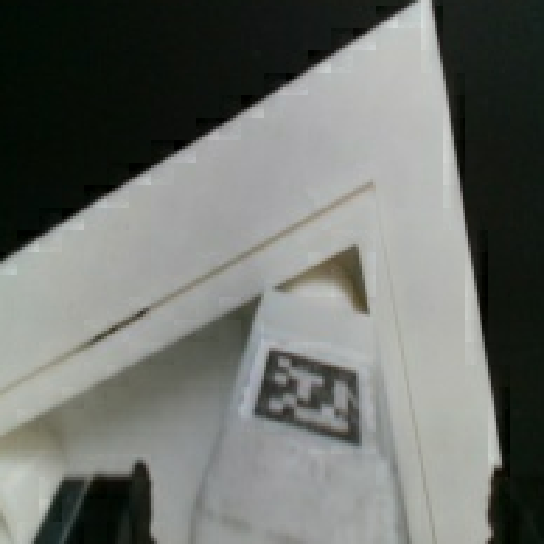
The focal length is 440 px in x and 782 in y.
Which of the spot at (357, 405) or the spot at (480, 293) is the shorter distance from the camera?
The spot at (357, 405) is the nearer one.

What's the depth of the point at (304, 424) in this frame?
Around 8.1cm.

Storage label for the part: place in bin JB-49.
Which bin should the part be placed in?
The part should be placed in bin JB-49.

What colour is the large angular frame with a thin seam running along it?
White

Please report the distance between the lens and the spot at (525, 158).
I'd say 13.3cm.

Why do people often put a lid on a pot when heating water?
A lid traps heat, so the water boils faster.

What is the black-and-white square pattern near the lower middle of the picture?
Marker

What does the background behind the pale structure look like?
A plain, dark, nearly black area

